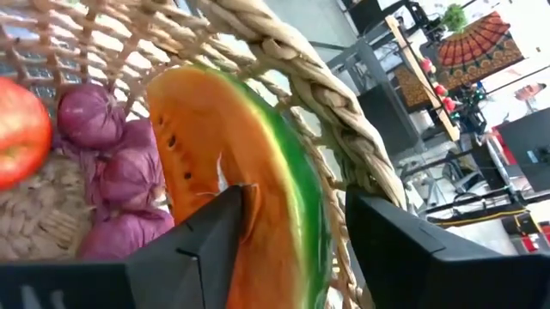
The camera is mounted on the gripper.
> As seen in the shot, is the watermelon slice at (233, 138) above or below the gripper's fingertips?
Above.
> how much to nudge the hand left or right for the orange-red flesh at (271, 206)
11mm to the left.
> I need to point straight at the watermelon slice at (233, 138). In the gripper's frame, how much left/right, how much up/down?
25mm to the left, then 24mm up.
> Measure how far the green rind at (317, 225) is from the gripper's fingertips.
12mm.
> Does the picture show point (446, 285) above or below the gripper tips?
Below.
